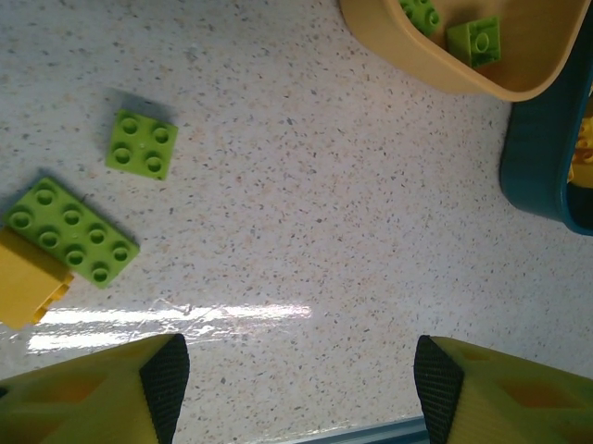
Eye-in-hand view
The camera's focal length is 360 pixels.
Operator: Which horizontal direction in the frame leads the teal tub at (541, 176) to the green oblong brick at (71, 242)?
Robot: left
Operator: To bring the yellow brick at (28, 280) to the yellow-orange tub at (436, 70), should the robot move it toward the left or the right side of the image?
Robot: right
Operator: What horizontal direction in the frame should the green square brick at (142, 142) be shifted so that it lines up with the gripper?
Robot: right
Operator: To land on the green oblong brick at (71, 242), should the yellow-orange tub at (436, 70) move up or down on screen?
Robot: down
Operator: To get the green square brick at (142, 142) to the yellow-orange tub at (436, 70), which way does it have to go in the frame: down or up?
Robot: up
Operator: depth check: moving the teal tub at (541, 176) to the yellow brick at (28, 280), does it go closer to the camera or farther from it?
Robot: closer
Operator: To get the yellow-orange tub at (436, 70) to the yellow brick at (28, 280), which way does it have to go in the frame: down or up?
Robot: down
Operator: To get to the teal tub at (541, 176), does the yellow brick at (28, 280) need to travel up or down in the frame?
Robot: up
